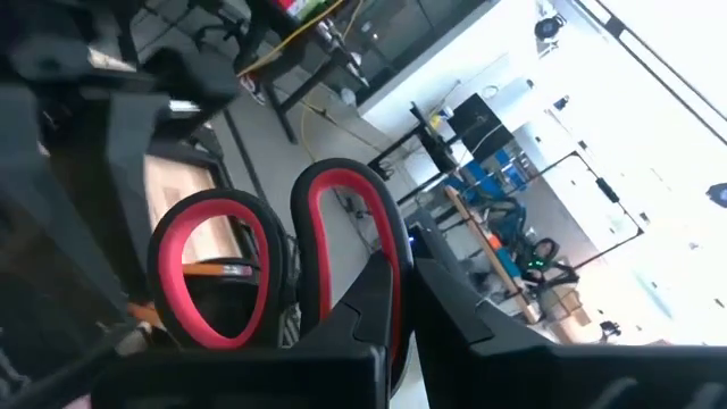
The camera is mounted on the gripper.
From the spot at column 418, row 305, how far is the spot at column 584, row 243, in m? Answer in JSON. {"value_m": 3.88}
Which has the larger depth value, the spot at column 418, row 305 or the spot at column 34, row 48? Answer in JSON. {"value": "spot at column 34, row 48"}
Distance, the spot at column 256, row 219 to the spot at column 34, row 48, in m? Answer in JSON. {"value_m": 0.08}
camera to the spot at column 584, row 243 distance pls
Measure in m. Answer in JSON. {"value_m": 3.41}
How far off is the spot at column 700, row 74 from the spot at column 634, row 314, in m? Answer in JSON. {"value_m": 2.27}
